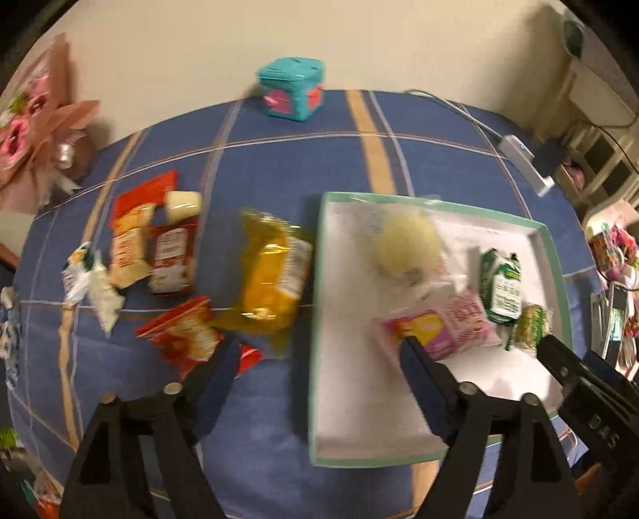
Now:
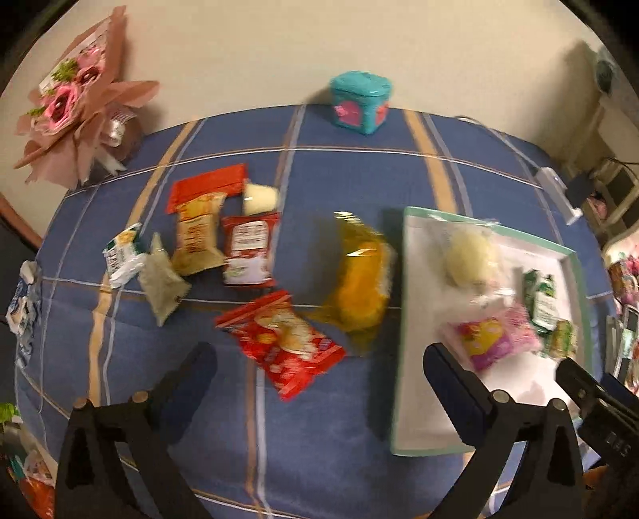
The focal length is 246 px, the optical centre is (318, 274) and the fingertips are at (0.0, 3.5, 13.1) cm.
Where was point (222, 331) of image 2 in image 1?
[143, 340]
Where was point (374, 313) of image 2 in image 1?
[282, 314]
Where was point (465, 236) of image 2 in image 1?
[395, 219]
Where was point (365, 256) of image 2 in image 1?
[269, 254]
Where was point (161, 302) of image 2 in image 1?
[105, 315]
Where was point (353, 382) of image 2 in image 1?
[274, 386]
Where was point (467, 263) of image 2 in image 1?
[398, 249]
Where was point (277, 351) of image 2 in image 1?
[186, 359]
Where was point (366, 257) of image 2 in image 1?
[271, 255]
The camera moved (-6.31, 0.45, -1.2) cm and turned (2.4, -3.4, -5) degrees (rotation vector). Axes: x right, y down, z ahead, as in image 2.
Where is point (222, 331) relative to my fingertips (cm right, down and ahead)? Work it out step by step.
Match in image 1: (143, 340)
Lens distortion: too large to triangulate
Estimated depth ~ 21.5 cm
Right of the camera ~ -9.0 cm
Down from the camera ~ 5.3 cm
Offset = (right, down, depth) - fingertips = (-9.0, 5.3, 21.5) - (0.0, 3.5, 13.1) = (-9.0, 1.8, 8.4) cm
Between the fingers? no
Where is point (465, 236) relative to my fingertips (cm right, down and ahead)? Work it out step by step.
Match in image 1: (395, 219)
Lens distortion: too large to triangulate
Estimated depth ~ 20.5 cm
Right of the camera ~ 14.1 cm
Down from the camera ~ -3.6 cm
Offset = (right, down, depth) - fingertips = (14.1, -3.6, 20.5) - (0.0, 3.5, 13.1) = (14.1, -7.1, 7.4) cm
Between the fingers? no
